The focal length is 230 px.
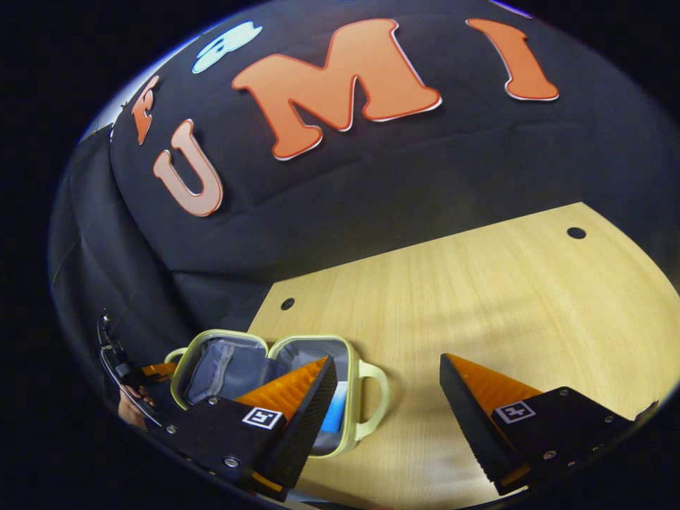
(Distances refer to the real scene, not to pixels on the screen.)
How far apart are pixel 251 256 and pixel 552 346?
770mm

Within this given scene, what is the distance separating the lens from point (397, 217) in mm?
503

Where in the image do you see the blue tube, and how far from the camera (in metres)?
(333, 419), 0.262 metres

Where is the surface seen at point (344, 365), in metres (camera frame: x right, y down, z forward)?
(0.001, 0.223, 0.361)

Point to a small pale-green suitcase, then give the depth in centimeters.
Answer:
(303, 353), 41.6 centimeters

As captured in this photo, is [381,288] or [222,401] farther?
[381,288]

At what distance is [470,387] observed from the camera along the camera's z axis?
8.2cm

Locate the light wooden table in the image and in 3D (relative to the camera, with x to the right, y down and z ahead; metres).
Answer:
(491,297), at (0.281, 0.092, 0.347)

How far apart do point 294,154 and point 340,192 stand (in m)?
0.138

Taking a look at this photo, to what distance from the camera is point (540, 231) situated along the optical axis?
1.276 feet

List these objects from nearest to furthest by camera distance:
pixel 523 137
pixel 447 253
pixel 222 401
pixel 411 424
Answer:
1. pixel 222 401
2. pixel 411 424
3. pixel 523 137
4. pixel 447 253

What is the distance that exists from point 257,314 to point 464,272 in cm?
61.2

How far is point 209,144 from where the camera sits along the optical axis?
1.359 ft

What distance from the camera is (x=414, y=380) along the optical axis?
0.987 feet

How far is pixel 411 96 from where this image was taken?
286mm

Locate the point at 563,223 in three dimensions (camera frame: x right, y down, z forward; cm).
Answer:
(55.9, -10.2, 35.9)

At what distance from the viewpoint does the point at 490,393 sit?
2.80 inches

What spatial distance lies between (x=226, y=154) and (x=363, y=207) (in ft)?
1.182

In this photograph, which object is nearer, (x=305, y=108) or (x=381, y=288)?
(x=305, y=108)

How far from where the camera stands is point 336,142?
0.385m
